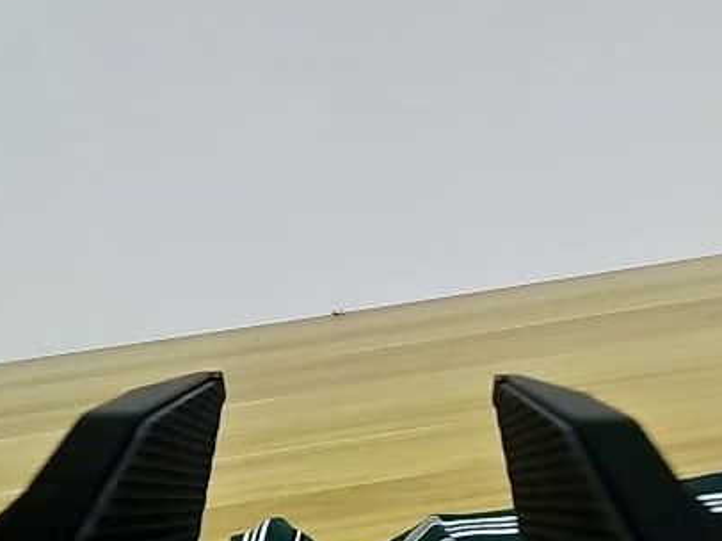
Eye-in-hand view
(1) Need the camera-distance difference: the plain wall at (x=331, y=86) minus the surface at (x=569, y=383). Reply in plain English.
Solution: 12.3 inches farther.
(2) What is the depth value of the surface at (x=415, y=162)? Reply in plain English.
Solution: I'd say 30.5 inches.
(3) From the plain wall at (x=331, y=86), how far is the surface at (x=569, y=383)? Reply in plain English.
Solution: Around 19.8 inches, point to point.
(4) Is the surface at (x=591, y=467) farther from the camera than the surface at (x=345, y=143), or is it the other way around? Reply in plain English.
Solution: The surface at (x=345, y=143) sits farther back.
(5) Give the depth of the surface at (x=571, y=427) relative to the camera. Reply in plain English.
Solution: Looks like 2.8 inches.
